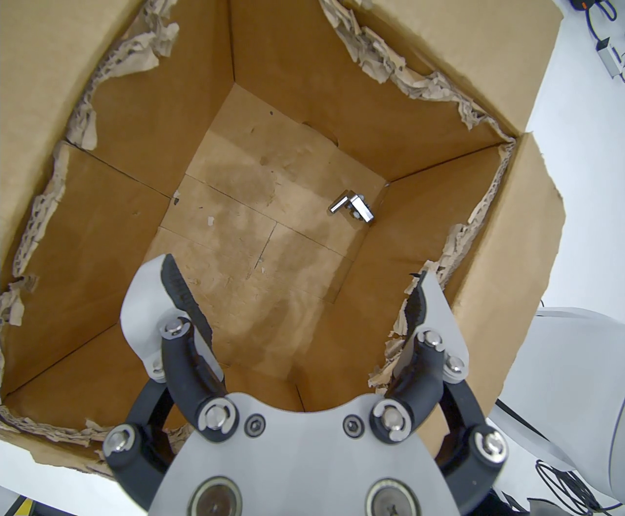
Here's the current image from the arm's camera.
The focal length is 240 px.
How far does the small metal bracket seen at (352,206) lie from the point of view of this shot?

Roughly 28 cm

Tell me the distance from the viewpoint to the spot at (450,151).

Roughly 20 cm

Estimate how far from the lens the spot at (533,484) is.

Roughly 45 cm

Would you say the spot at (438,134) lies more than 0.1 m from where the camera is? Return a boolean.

True

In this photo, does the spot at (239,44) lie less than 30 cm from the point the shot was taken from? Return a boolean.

True

